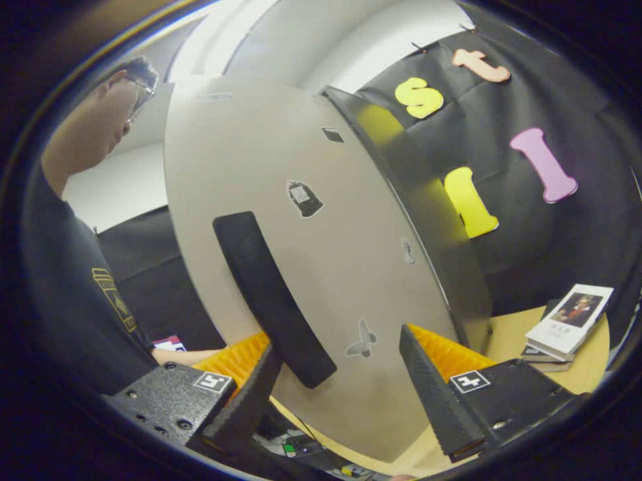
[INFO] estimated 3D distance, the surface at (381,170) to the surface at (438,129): 53.5 cm.
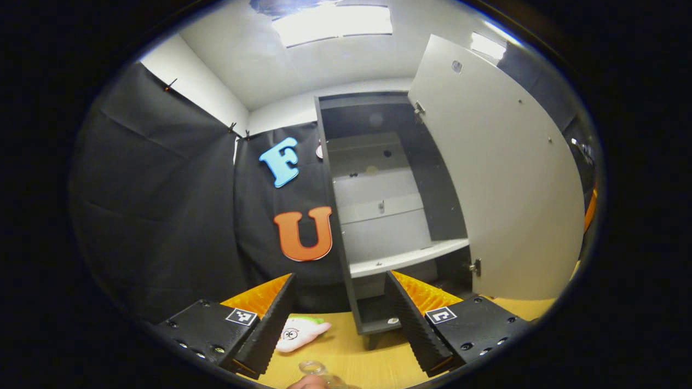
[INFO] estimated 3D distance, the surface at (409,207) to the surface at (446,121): 41.1 cm.
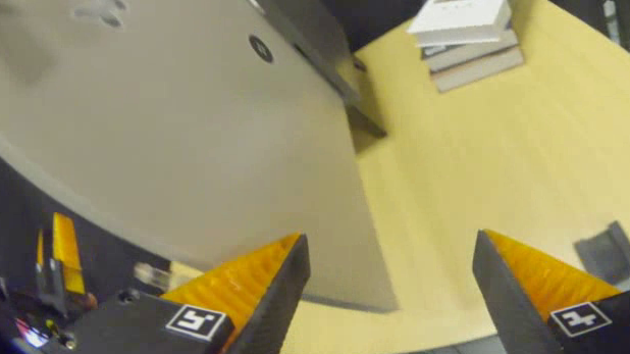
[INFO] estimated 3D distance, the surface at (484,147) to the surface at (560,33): 25.1 cm.
